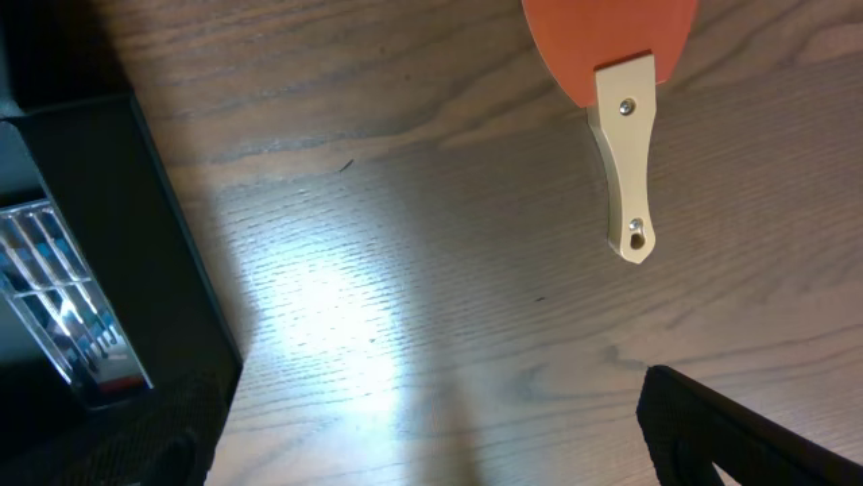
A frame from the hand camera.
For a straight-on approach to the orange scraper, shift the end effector 10cm right and 7cm up.
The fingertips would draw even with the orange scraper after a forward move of 18cm.
